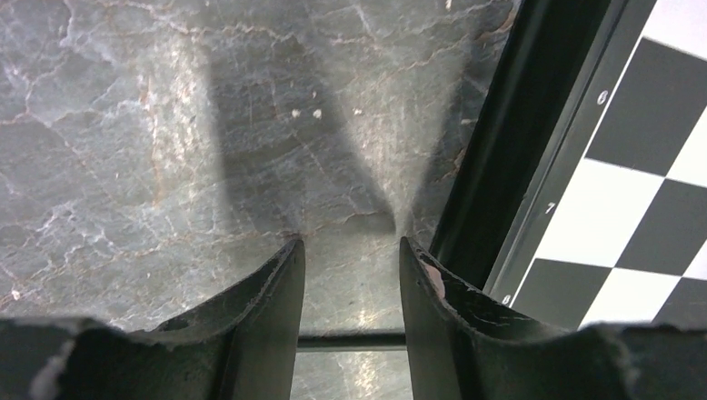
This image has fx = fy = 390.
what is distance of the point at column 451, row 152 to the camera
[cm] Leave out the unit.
14.9
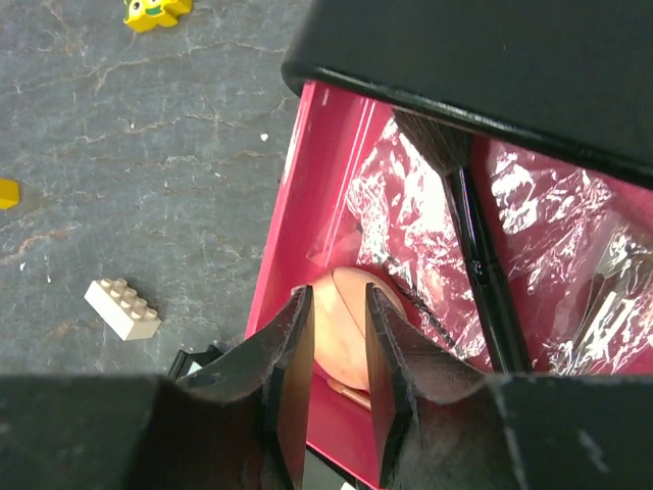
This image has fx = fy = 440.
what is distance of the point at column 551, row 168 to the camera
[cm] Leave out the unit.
15.8
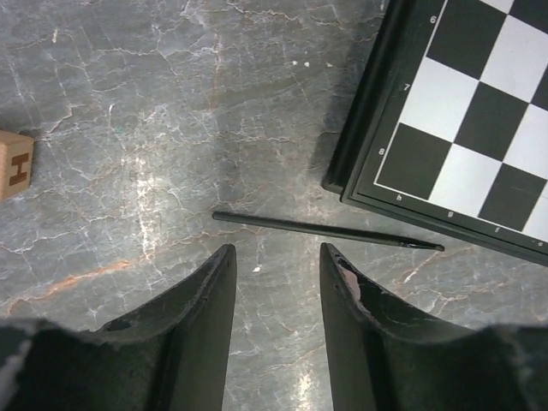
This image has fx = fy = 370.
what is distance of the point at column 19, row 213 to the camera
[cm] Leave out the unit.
21.6
